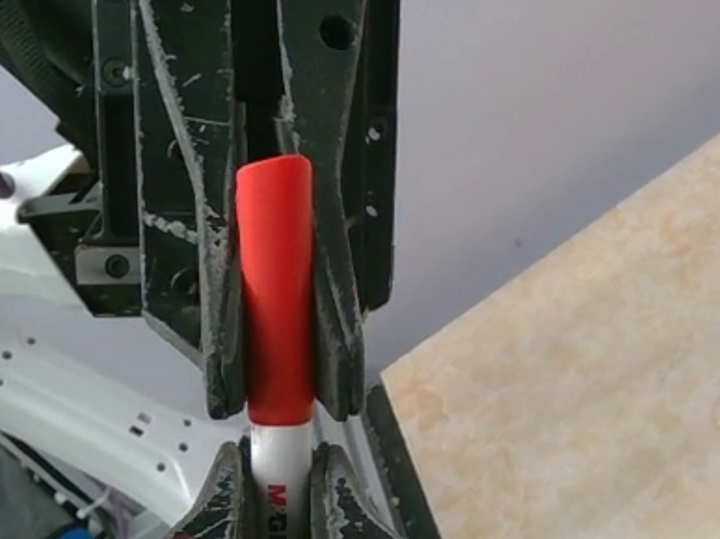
A gripper closing on the red cap located at <274, 179> needs an opening of about 0.4 inches.
End to end, the red cap located at <274, 179> spans about 1.6 inches.
The red cap located at <274, 179> sits 4.7 inches from the camera.
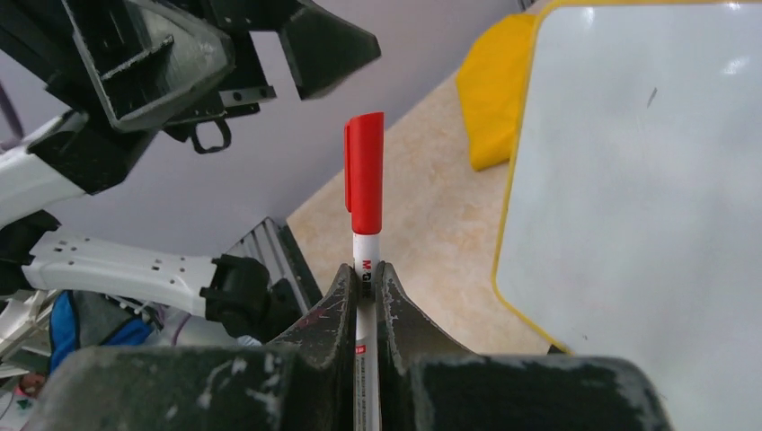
The red cap sits 4.9 inches from the camera.
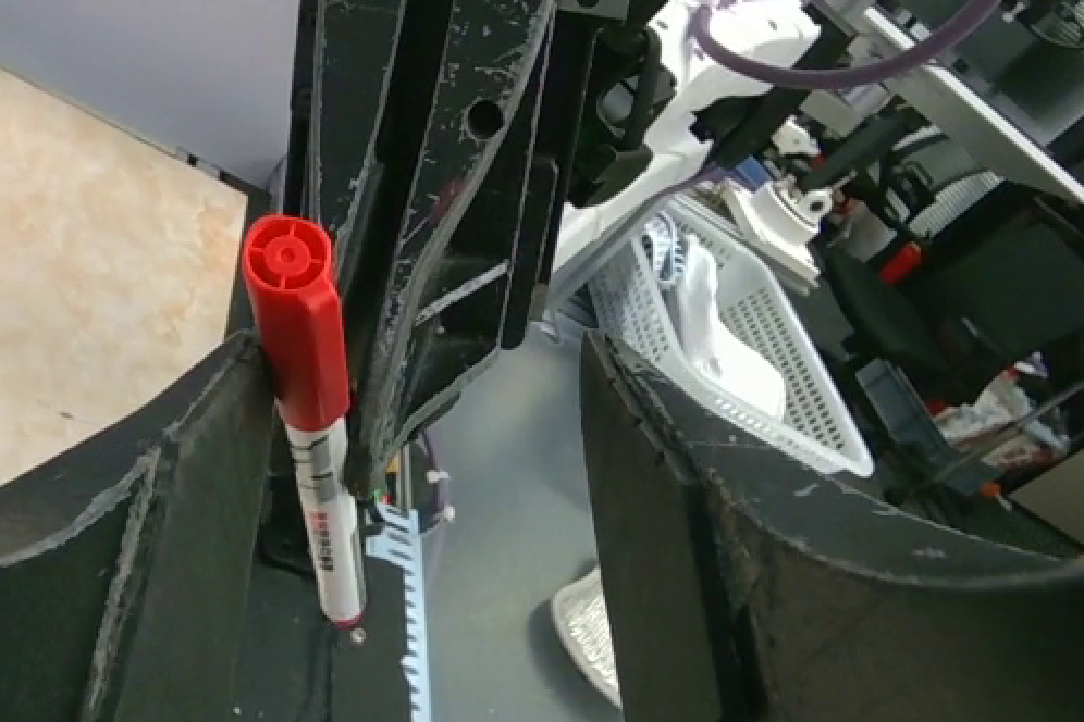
The white lattice-sided basket sits 37.2 inches from the camera.
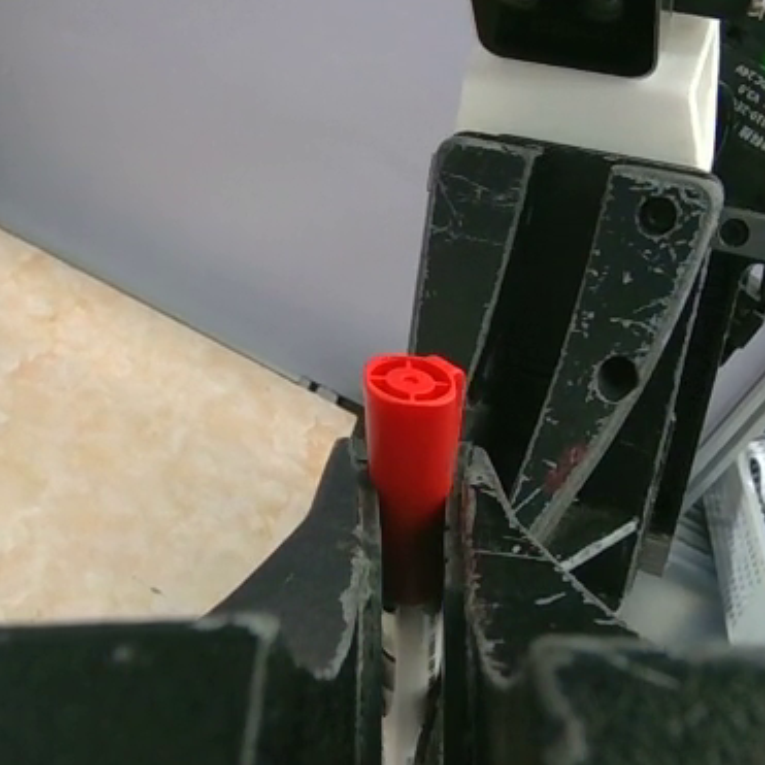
The red marker cap sits 4.5 inches from the camera.
